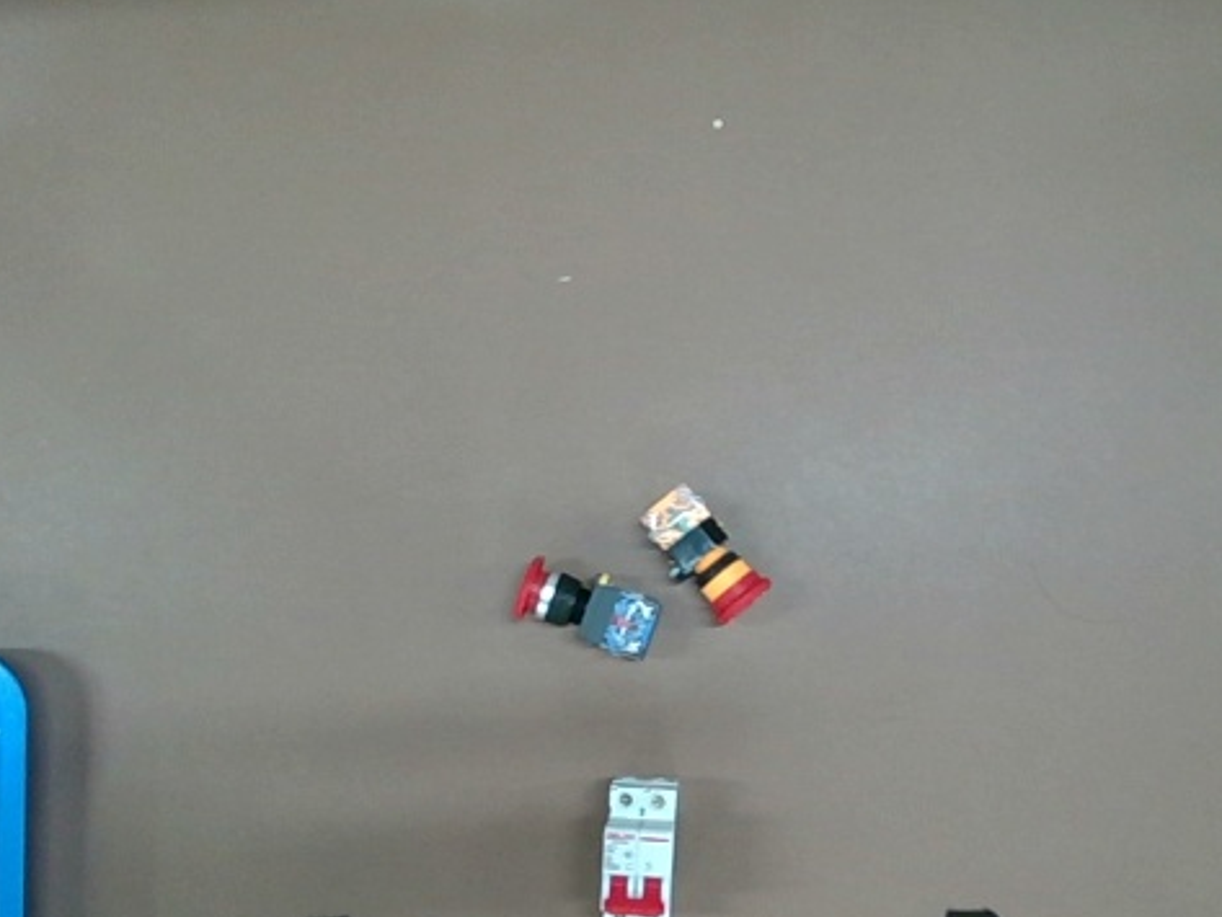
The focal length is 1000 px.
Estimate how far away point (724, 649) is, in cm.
58.0
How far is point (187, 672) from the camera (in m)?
0.578
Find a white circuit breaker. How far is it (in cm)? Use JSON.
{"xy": [639, 845], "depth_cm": 51.5}
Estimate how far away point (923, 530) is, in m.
0.582
